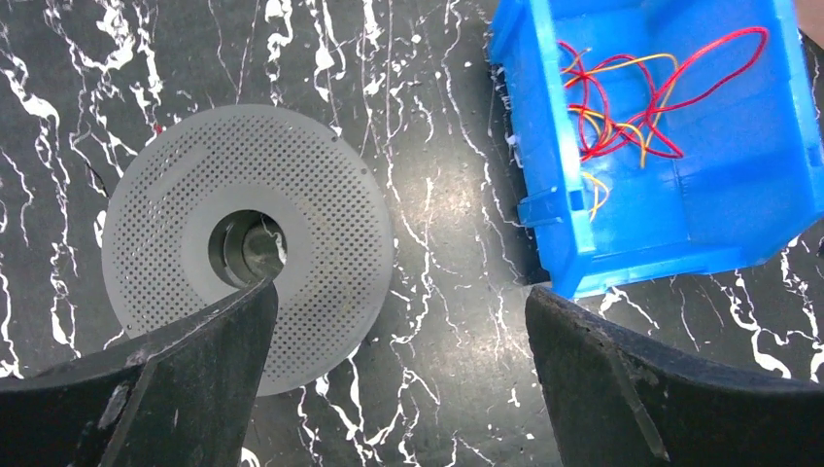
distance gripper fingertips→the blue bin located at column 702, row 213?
It measures 303 millimetres.

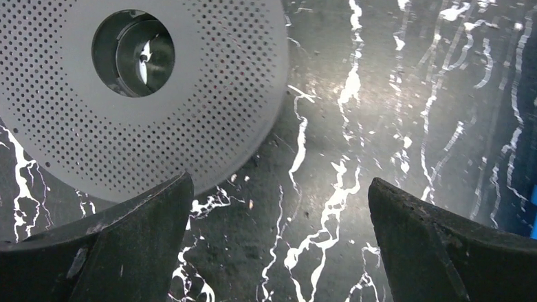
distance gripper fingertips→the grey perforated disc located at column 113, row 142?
It measures 119 millimetres.

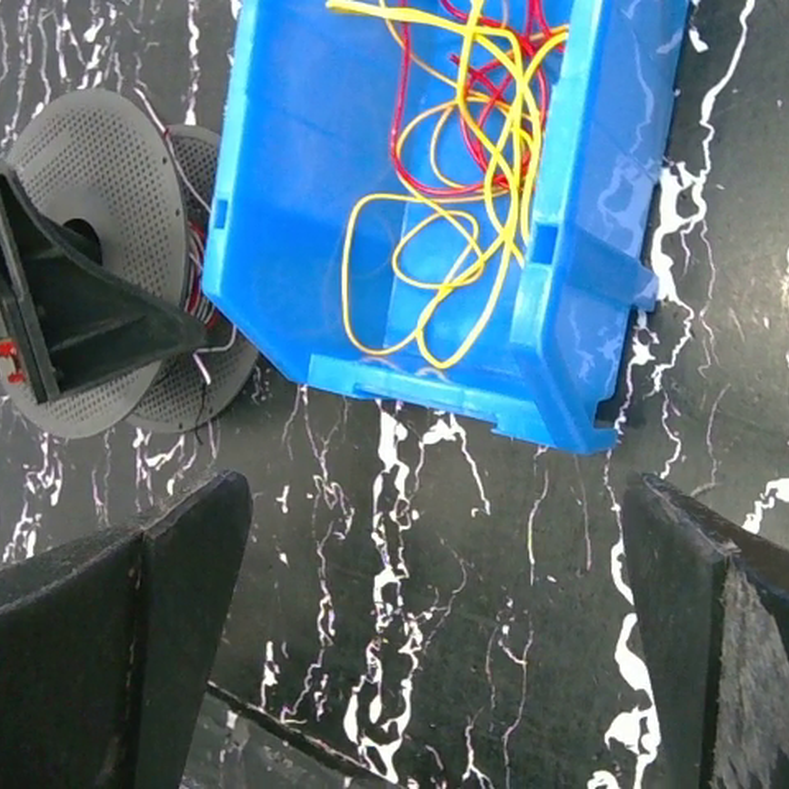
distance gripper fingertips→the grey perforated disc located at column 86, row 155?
It measures 356 millimetres.

